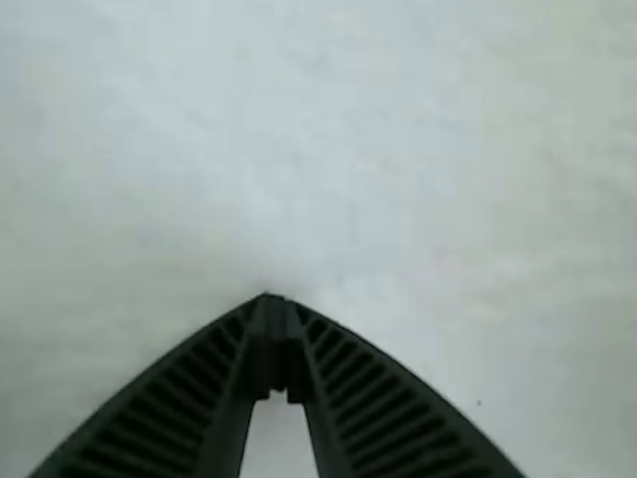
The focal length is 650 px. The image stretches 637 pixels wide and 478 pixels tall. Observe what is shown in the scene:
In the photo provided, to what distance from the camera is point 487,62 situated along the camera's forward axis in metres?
0.130

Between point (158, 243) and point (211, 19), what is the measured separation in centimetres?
4.7

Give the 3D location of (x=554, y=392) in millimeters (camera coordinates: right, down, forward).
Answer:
(52, 34, 144)

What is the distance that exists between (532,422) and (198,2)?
0.114 metres

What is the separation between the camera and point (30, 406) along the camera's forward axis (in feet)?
0.469

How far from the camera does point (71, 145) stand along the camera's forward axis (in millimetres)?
132

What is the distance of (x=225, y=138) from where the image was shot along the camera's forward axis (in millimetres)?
132

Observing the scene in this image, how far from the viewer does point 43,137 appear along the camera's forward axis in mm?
131

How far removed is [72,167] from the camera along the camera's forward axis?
13.3 cm

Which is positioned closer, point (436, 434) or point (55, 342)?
point (436, 434)

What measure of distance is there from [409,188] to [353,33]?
1.31 inches

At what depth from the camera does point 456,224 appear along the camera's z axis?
137 mm

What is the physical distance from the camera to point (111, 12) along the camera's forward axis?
12.7cm

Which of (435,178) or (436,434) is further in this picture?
(435,178)

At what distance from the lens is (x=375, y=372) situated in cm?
10.4

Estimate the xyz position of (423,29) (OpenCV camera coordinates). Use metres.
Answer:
(0.021, -0.042, 0.128)

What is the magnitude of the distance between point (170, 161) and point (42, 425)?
0.065 meters

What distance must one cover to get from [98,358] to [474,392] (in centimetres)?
8.2

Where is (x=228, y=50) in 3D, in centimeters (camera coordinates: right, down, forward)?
(-1.8, -3.8, 12.9)

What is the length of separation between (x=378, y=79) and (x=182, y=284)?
0.193 feet
